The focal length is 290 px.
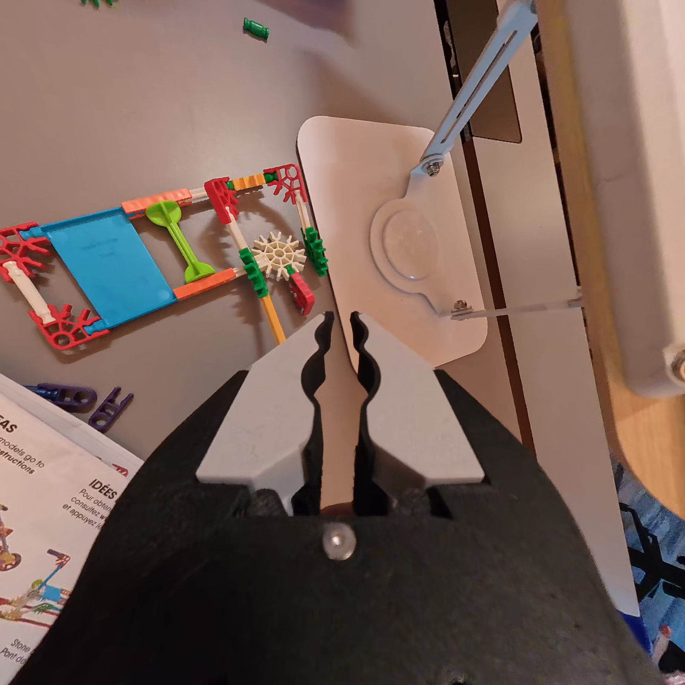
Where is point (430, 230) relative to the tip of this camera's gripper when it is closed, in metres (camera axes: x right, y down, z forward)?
(0.081, -0.089, 0.114)

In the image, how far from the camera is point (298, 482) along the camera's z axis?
0.237 feet

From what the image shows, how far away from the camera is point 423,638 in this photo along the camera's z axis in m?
0.040

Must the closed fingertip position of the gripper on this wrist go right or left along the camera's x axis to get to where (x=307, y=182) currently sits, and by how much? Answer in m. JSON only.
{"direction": "left", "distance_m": 0.028}

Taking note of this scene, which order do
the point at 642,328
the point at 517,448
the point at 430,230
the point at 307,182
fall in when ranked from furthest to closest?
the point at 430,230 → the point at 307,182 → the point at 642,328 → the point at 517,448

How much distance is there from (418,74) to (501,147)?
0.129 meters

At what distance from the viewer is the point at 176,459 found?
67 millimetres

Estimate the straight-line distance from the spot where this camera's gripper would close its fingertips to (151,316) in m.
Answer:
0.120

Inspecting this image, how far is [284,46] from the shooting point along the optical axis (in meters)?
0.226

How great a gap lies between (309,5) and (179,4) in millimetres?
107

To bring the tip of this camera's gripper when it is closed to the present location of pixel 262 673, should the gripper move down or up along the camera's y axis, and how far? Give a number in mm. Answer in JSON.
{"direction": "down", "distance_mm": 57}

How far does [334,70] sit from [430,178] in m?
0.121

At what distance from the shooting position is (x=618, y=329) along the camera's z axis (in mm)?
107

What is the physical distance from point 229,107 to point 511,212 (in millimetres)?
312

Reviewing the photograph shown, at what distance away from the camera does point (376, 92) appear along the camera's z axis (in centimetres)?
26.4

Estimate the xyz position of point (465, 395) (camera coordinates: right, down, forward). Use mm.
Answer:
(37, 16, 86)

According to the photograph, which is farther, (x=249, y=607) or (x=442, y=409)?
(x=442, y=409)

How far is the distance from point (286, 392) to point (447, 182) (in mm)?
297

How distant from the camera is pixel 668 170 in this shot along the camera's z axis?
0.276 feet

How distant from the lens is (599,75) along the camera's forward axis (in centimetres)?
9.5

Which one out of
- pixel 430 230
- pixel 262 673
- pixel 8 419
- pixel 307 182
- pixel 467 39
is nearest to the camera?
pixel 262 673

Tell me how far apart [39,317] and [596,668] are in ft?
0.737

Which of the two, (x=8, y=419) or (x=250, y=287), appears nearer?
(x=8, y=419)

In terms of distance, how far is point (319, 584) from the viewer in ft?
0.146

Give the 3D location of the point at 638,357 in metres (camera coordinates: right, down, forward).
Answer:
(0.103, 0.005, 0.100)

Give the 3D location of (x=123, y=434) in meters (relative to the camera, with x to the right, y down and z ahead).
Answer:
(-0.127, 0.053, 0.167)

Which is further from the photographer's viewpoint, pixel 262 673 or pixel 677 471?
pixel 677 471
